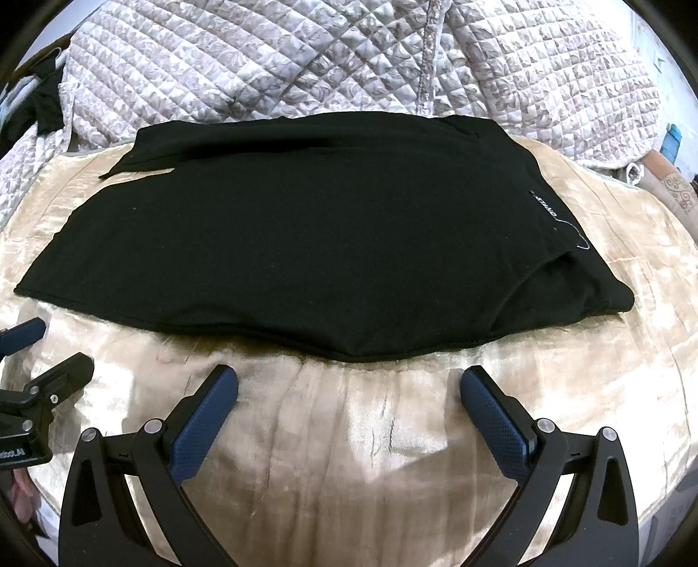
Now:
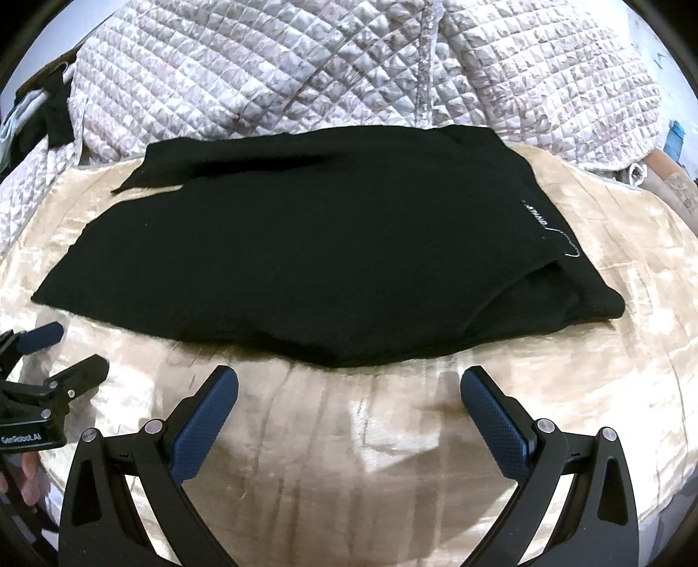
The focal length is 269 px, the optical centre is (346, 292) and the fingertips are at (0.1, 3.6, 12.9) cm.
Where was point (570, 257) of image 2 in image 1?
[582, 250]
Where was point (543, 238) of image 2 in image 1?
[554, 229]
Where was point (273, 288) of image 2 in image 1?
[277, 277]
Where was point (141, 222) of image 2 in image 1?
[130, 207]
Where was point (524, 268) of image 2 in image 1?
[539, 259]
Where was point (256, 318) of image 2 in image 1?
[258, 312]
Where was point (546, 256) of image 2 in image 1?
[560, 247]
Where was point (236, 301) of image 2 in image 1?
[235, 290]
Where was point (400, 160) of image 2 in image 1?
[407, 146]
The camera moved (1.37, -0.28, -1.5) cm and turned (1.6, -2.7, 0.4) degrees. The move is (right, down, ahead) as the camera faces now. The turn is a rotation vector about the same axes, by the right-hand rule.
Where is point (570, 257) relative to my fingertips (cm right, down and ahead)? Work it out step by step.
Same point in image 1: (582, 250)
Lens distortion: too large to triangulate
Depth ≈ 14.3 cm
Right of the camera ≈ 16.3 cm
Down from the camera ≈ -2.5 cm
From the fingertips = (right, down, depth) - fingertips = (16.3, -2.5, 14.3) - (0.1, 3.6, 12.9) = (16.2, -6.1, 1.4) cm
Would the fingertips close on that exact spot? no
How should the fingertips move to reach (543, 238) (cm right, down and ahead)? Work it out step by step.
Same point in image 1: (554, 229)
Lens distortion: too large to triangulate
Depth ≈ 16.0 cm
Right of the camera ≈ 14.9 cm
Down from the camera ≈ -4.1 cm
From the fingertips = (right, down, depth) - fingertips = (14.9, -4.1, 16.0) - (0.1, 3.6, 12.9) = (14.8, -7.7, 3.1) cm
Would the fingertips close on that exact spot? no
